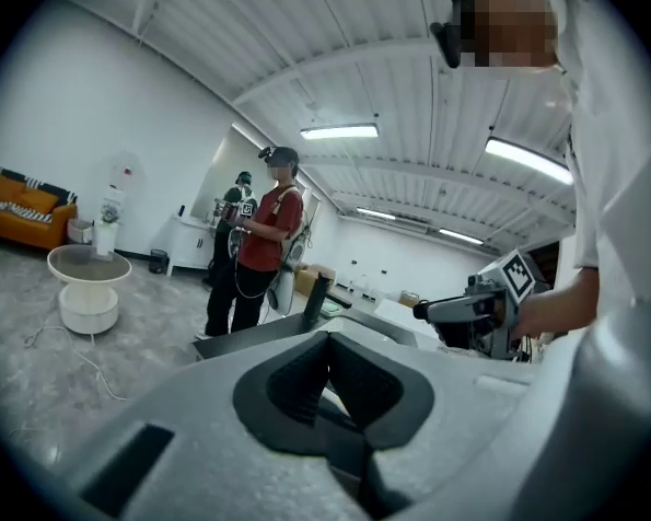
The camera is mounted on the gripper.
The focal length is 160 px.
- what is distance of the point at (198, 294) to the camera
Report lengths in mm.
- roughly 1747 mm
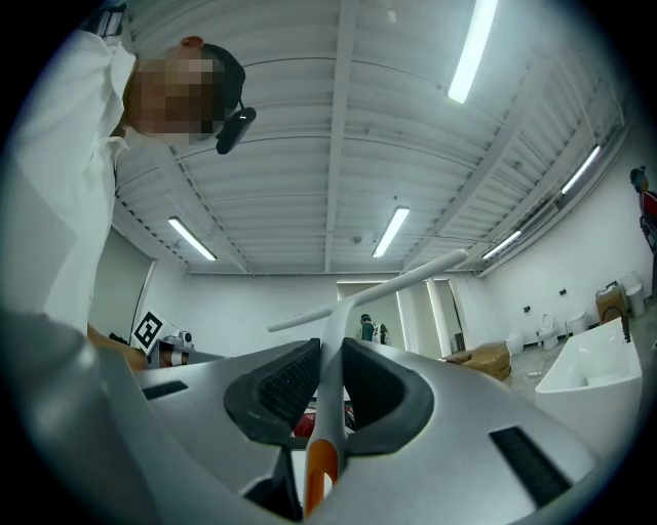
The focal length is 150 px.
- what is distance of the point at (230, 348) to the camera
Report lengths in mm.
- roughly 2705 mm
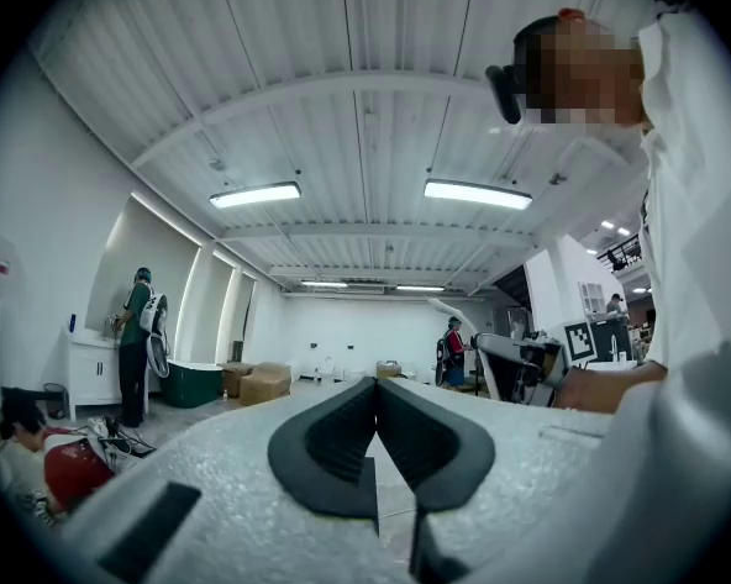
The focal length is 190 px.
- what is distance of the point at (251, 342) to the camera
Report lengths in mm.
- roughly 4077 mm
